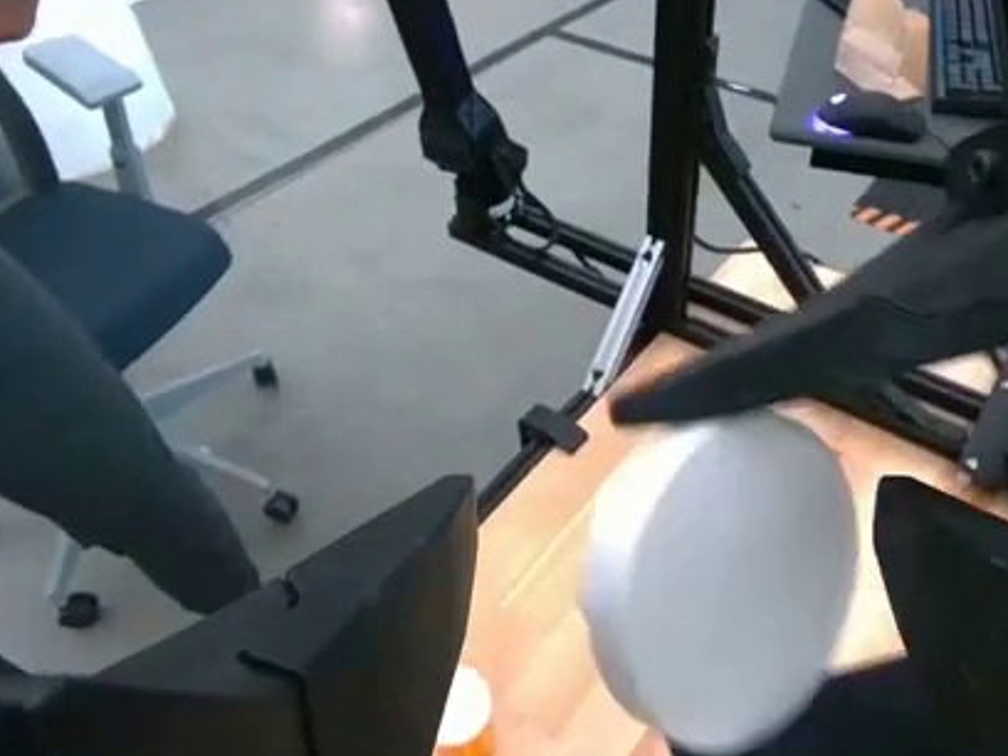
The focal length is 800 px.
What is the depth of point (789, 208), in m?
2.296
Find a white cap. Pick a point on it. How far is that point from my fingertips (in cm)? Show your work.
Where the fingertips would meet: pixel (686, 504), depth ≈ 10.9 cm
White cap: pixel (722, 547), depth ≈ 9.5 cm
Forward = object depth - fingertip depth = 9.5 - 10.9 = -1.4 cm
Right of the fingertips ≈ 0.3 cm
Down from the fingertips ≈ 0.3 cm
Total distance = sqrt(forward^2 + right^2 + down^2) = sqrt((-1.4)^2 + 0.3^2 + 0.3^2) = 1.5 cm
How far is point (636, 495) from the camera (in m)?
0.092
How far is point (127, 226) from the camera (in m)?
1.419
